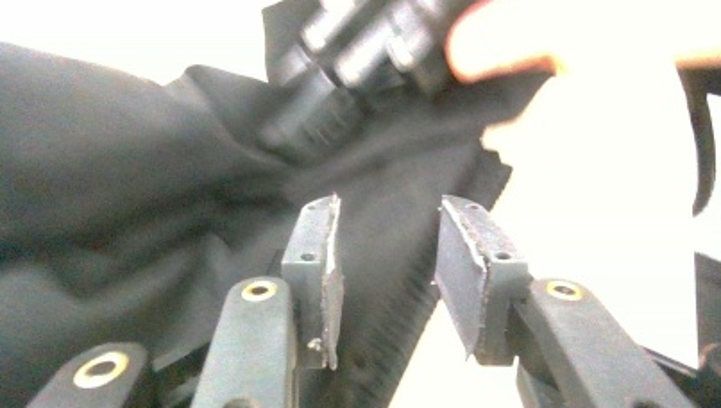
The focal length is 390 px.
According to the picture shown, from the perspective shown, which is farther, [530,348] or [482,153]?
[482,153]

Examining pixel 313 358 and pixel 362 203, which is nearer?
pixel 313 358

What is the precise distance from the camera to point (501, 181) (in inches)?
8.53

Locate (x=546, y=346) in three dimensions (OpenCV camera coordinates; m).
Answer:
(0.029, 0.023, 0.062)

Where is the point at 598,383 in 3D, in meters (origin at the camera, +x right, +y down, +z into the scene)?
(0.031, 0.023, 0.051)

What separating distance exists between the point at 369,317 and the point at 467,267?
9.3 centimetres

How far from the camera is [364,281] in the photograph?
0.175 m

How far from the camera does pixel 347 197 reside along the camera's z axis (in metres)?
0.195

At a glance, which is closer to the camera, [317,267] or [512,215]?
[317,267]

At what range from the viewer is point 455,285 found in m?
0.091

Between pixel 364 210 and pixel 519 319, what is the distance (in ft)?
0.414

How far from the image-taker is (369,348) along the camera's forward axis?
161mm

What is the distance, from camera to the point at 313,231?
8.8 centimetres

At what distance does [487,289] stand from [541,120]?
210mm

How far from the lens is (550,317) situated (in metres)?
0.064

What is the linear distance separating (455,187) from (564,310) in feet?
0.475

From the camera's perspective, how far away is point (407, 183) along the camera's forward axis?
0.201 m

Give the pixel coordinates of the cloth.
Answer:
(136, 194)
